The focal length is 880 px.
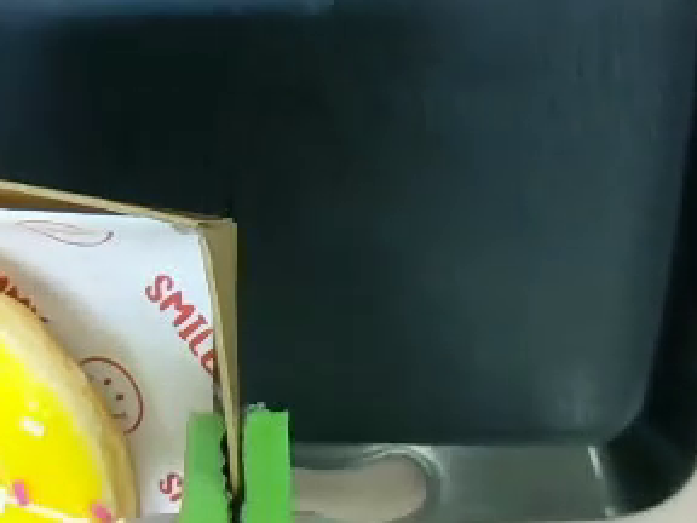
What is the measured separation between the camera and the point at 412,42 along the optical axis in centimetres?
26.8

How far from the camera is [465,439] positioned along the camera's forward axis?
32.9 centimetres

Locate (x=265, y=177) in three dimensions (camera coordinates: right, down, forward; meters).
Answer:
(-0.027, -0.027, 0.286)

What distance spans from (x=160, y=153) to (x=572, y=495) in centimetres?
19.8

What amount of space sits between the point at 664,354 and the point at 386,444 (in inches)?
4.32

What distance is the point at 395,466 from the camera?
0.330 m

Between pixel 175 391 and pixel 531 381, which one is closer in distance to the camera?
pixel 175 391

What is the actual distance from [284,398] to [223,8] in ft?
0.467

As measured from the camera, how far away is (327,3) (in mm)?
263

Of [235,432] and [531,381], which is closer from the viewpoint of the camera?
[235,432]

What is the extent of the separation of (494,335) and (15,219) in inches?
8.19

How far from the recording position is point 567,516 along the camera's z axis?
31.9 cm

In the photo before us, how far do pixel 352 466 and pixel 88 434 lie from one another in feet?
0.656

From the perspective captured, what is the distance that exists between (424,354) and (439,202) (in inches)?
2.28

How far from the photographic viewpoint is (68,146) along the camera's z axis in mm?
281

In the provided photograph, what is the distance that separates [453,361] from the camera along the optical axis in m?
0.315

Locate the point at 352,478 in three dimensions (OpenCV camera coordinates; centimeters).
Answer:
(0.2, 8.3, 32.9)

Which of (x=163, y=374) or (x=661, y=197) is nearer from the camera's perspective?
(x=163, y=374)

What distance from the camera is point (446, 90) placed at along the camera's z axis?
0.275 m

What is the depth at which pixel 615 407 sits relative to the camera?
32.5cm

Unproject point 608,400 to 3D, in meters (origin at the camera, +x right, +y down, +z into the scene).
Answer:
(0.100, 0.053, 0.323)
